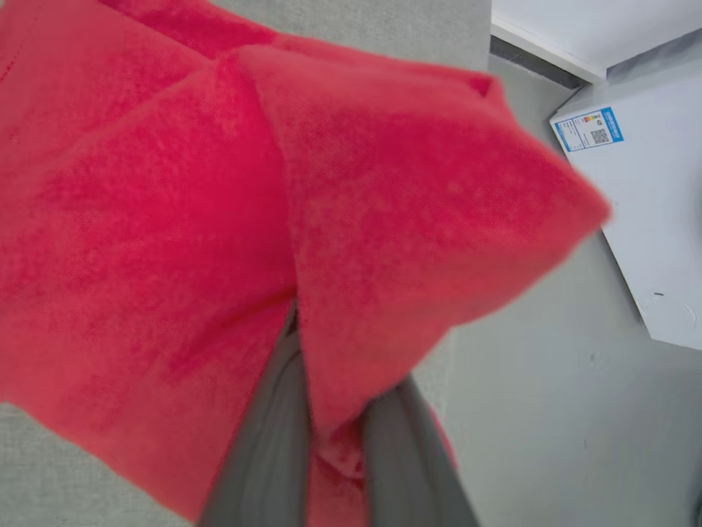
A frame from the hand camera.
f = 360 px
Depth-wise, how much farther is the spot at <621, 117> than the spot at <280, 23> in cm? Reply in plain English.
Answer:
41.0 cm.
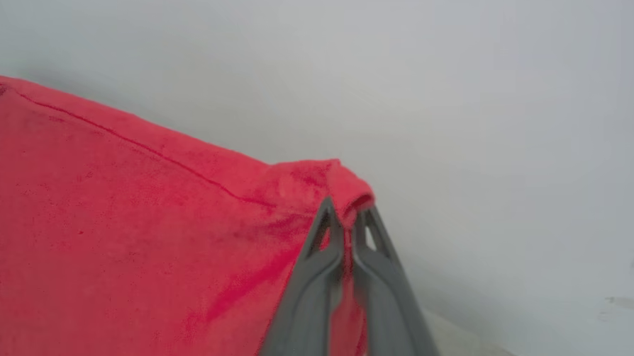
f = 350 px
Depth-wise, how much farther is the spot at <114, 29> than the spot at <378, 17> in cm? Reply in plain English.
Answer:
19.6 cm.
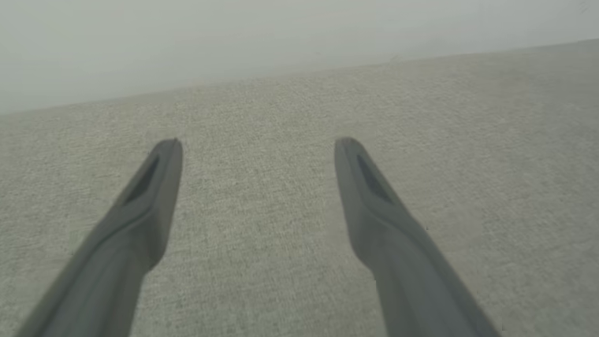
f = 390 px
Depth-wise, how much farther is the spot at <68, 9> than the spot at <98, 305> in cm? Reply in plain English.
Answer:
36.1 cm.
